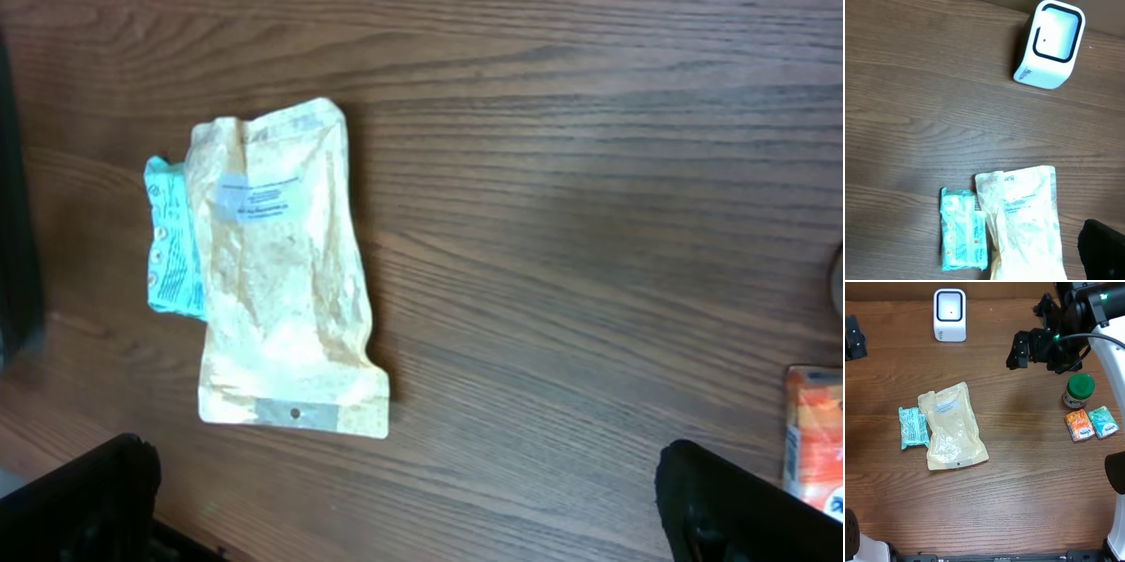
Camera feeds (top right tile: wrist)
The estimated depth of the teal packet located at (x=963, y=239) from the camera is 15.4 inches.
The camera's distance to the spot at pixel (x=1121, y=205) comes out to 19.9 inches.
The camera is separated from the beige pouch located at (x=1024, y=221) by 16.4 inches.
The z-distance from the camera to the white barcode scanner located at (x=1050, y=43) is 17.0 inches.
